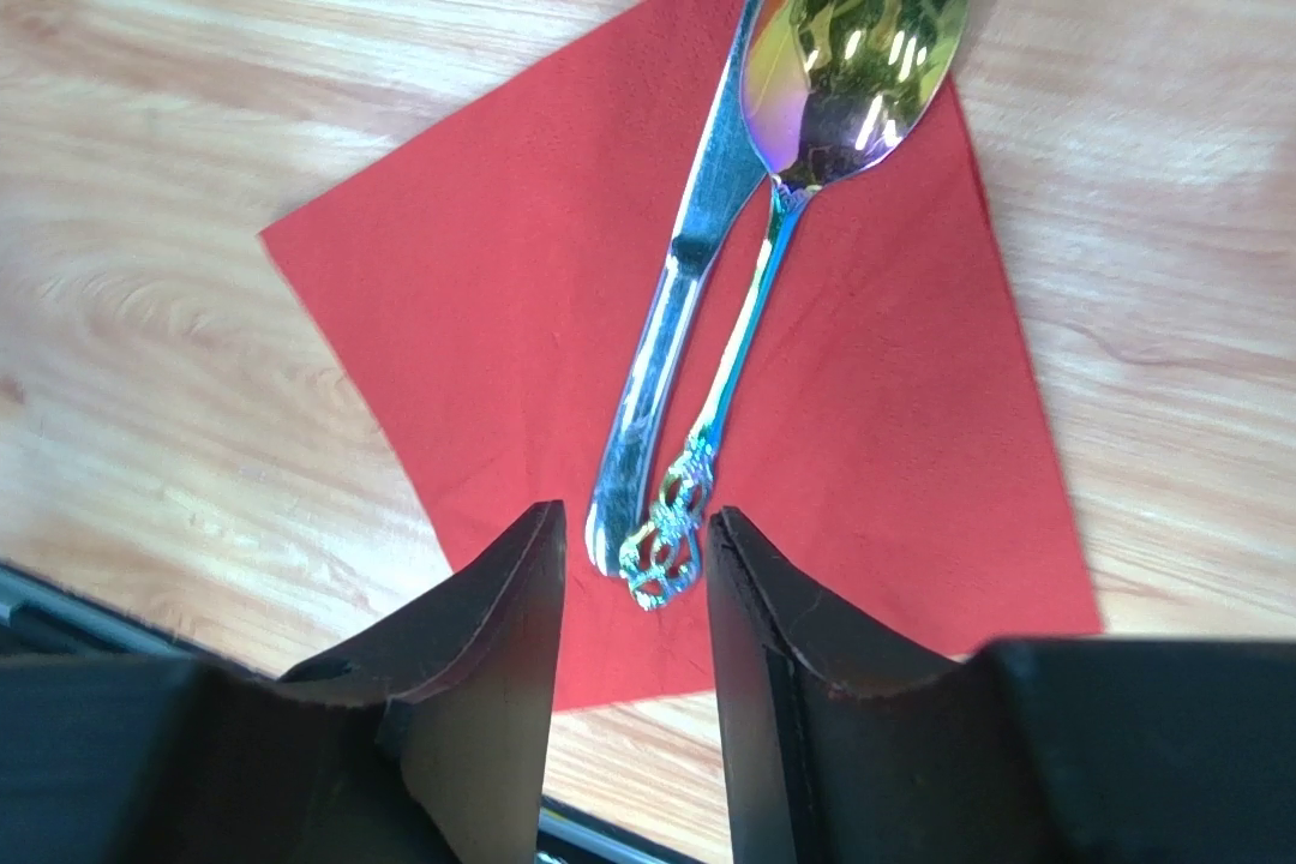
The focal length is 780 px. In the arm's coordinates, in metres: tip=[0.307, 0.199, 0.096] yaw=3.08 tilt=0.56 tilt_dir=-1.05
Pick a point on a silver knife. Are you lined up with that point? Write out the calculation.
Silver knife: at (726, 175)
Spot straight below the gripper: (726, 378)
Error right in the picture ≈ -0.002 m
Error up in the picture ≈ 0.055 m
Picture right, in the arm's axes = (cos(yaw), sin(yaw)) = (cos(3.08), sin(3.08)) = (-0.998, 0.062)
Picture up, in the arm's axes = (-sin(yaw), cos(yaw)) = (-0.062, -0.998)
Move = error right · picture right + error up · picture up = -0.002 · (-0.998, 0.062) + 0.055 · (-0.062, -0.998) = (-0.001, -0.055) m
Target = tip + move = (0.307, 0.199) + (-0.001, -0.055) = (0.306, 0.144) m
Length of the move = √((-0.001)² + (-0.055)²) = 0.055 m
Lined up (within 0.02 m)? 0.055 ≥ 0.02, so no
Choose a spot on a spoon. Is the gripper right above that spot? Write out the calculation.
Spoon: at (850, 58)
Spot straight below the gripper: (726, 378)
Error right in the picture ≈ 0.026 m
Error up in the picture ≈ 0.082 m
Picture right, in the arm's axes = (cos(yaw), sin(yaw)) = (cos(3.08), sin(3.08)) = (-0.998, 0.062)
Picture up, in the arm's axes = (-sin(yaw), cos(yaw)) = (-0.062, -0.998)
Move = error right · picture right + error up · picture up = 0.026 · (-0.998, 0.062) + 0.082 · (-0.062, -0.998) = (-0.031, -0.080) m
Target = tip + move = (0.307, 0.199) + (-0.031, -0.080) = (0.276, 0.119) m
Length of the move = √((-0.031)² + (-0.080)²) = 0.086 m
Lined up (within 0.02 m)? 0.086 ≥ 0.02, so no
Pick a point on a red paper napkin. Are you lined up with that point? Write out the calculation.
Red paper napkin: at (471, 262)
Spot straight below the gripper: (726, 378)
Error right in the picture ≈ -0.080 m
Error up in the picture ≈ 0.028 m
Picture right, in the arm's axes = (cos(yaw), sin(yaw)) = (cos(3.08), sin(3.08)) = (-0.998, 0.062)
Picture up, in the arm's axes = (-sin(yaw), cos(yaw)) = (-0.062, -0.998)
Move = error right · picture right + error up · picture up = -0.080 · (-0.998, 0.062) + 0.028 · (-0.062, -0.998) = (0.078, -0.033) m
Target = tip + move = (0.307, 0.199) + (0.078, -0.033) = (0.385, 0.166) m
Length of the move = √(0.078² + (-0.033)²) = 0.085 m
Lined up (within 0.02 m)? 0.085 ≥ 0.02, so no
